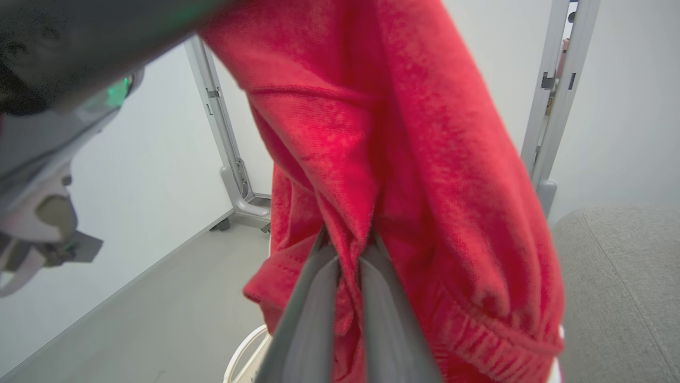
pixel (143,268) observed depth (cm): 77
pixel (568,256) observed depth (cm): 38
pixel (602,147) observed depth (cm): 61
